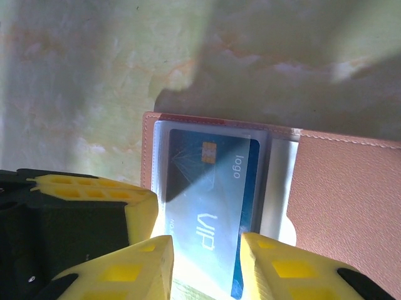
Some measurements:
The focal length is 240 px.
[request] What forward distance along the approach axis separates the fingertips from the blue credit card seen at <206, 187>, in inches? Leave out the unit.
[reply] 1.7
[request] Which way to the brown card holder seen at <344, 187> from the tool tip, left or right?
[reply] right
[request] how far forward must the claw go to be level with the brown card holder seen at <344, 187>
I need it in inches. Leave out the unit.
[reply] 1.0
